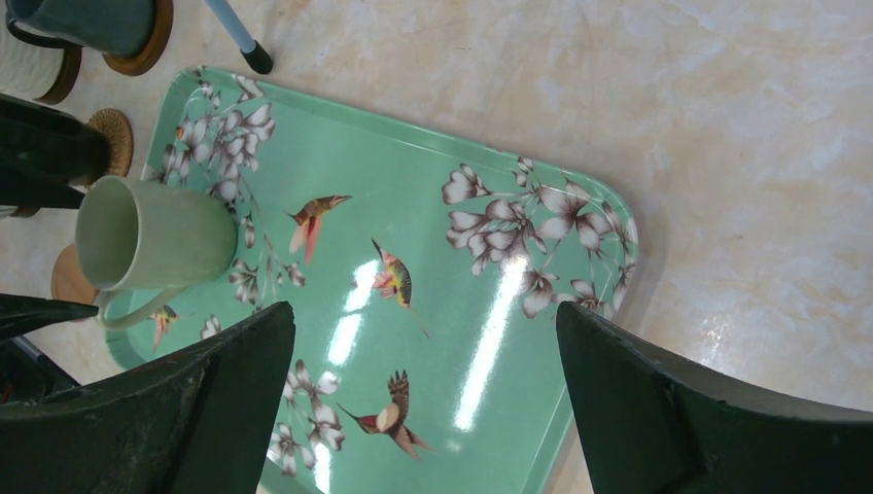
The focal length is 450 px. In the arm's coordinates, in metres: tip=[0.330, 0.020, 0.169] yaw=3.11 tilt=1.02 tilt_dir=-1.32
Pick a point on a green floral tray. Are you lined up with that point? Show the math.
Green floral tray: at (422, 237)
Spot straight below the gripper: (526, 302)
Error right in the image ≈ -0.073 m
Error up in the image ≈ 0.046 m
Image right, in the arm's axes = (cos(yaw), sin(yaw)) = (cos(3.11), sin(3.11)) = (-1.000, 0.032)
Image up, in the arm's axes = (-sin(yaw), cos(yaw)) = (-0.032, -1.000)
Move = error right * image right + error up * image up = -0.073 * (-1.000, 0.032) + 0.046 * (-0.032, -1.000) = (0.072, -0.048) m
Goal = tip + move = (0.330, 0.020) + (0.072, -0.048) = (0.402, -0.028) m
Distance to move = sqrt(0.072^2 + (-0.048)^2) = 0.087 m
Lined up (within 0.02 m)? 0.087 >= 0.02, so no
